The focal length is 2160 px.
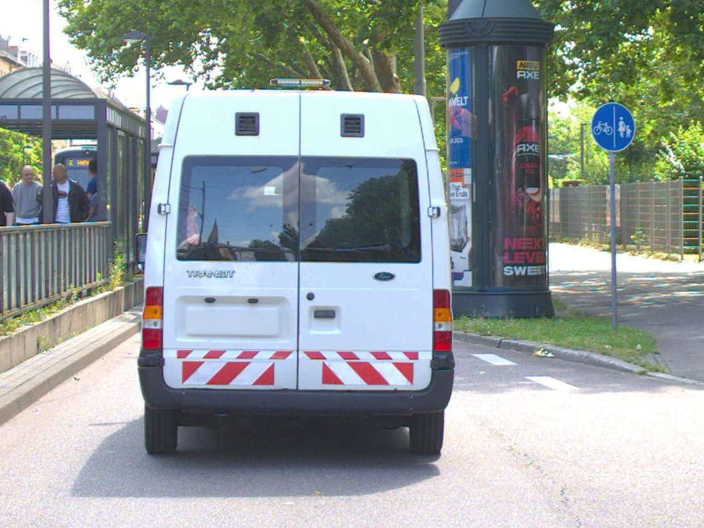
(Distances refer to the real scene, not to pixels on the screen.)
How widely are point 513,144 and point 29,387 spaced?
550 inches

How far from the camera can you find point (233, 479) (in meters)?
12.8

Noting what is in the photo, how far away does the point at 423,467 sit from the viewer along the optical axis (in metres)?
13.3

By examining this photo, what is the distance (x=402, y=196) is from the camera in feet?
50.2

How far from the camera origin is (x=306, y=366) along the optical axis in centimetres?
1259

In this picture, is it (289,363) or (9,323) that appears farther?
(9,323)

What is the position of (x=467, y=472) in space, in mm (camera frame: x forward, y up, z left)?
(13386, -1283, -715)

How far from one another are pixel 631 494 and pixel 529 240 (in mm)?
18839

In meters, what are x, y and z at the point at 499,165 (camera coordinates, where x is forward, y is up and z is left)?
(30.95, 1.40, -2.11)

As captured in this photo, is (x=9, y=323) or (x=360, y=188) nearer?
(x=360, y=188)

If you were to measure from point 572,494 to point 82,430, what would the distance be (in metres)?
4.77

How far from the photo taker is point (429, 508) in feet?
38.1

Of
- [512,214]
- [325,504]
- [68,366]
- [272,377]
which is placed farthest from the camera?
[512,214]

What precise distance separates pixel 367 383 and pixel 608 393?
25.7 ft

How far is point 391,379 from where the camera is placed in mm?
12682

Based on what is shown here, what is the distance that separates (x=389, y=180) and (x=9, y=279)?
5356 millimetres

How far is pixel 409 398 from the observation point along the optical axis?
12645 mm

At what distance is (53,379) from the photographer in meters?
18.8

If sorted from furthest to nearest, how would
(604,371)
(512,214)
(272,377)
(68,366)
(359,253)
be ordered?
(512,214) → (604,371) → (68,366) → (359,253) → (272,377)

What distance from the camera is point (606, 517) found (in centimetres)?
1141

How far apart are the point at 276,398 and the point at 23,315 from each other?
795 centimetres

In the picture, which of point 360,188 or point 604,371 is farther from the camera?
point 604,371

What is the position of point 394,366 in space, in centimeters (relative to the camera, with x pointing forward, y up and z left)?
(1264, -60, -25)
